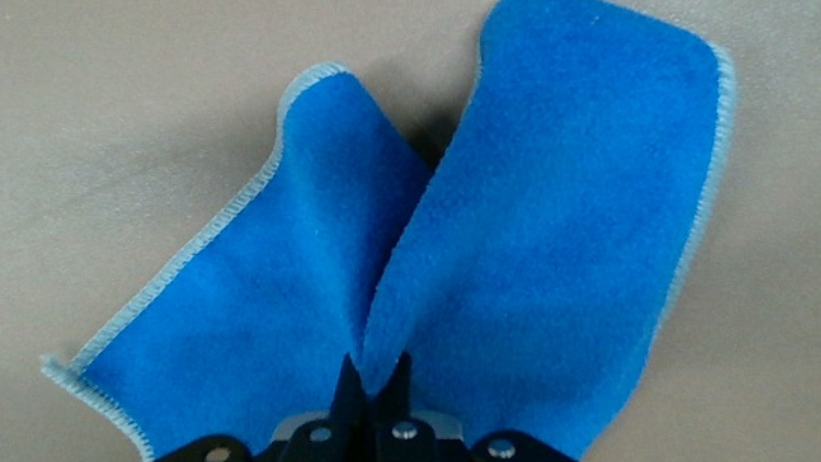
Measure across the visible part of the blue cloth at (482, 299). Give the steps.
True size ≈ 13.5 cm
Opposite edges: (281, 121), (613, 415)
Size in pixels = sqrt((613 - 281)^2 + (415 - 121)^2) = 443 px
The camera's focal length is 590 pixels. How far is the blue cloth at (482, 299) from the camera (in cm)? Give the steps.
Distance from the camera = focal length * true size / size in pixels = 590 * 13.5 / 443 = 18.0 cm
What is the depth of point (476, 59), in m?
0.180
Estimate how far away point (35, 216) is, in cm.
20.5
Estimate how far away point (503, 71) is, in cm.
16.3
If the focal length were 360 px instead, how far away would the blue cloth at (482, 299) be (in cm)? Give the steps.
Distance from the camera = focal length * true size / size in pixels = 360 * 13.5 / 443 = 11.0 cm
